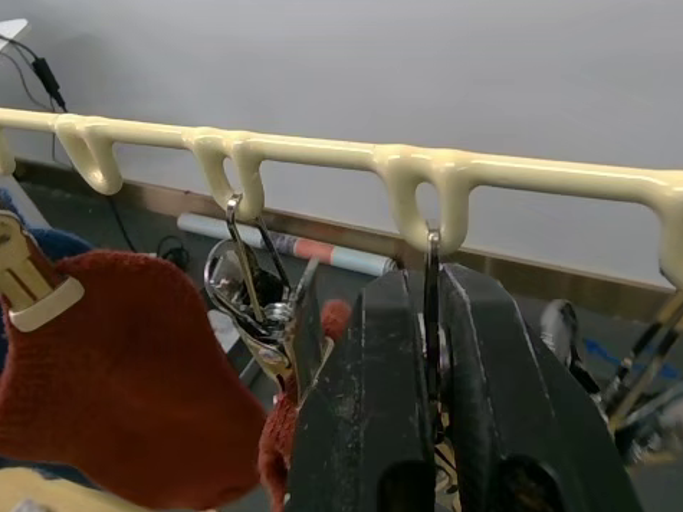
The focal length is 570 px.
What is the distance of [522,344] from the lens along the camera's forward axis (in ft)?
0.24

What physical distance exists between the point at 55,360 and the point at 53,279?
1.16 inches

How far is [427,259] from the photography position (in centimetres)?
10.5

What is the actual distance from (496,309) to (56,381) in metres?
0.17

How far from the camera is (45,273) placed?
17.7 centimetres

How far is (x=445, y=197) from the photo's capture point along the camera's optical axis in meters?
0.10

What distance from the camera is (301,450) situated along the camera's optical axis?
0.06 metres

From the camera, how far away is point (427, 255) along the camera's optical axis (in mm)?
105

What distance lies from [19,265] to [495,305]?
0.488 ft

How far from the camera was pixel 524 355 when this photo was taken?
71 millimetres

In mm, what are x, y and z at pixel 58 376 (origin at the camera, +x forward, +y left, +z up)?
(194, 94, -40)

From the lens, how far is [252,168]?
0.13 metres

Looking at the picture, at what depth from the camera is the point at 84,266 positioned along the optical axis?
187 millimetres

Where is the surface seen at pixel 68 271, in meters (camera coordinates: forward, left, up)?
(0.184, 0.088, -0.005)

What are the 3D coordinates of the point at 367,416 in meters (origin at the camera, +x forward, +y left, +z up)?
(0.064, -0.003, -0.018)

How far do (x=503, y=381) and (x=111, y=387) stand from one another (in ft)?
0.57
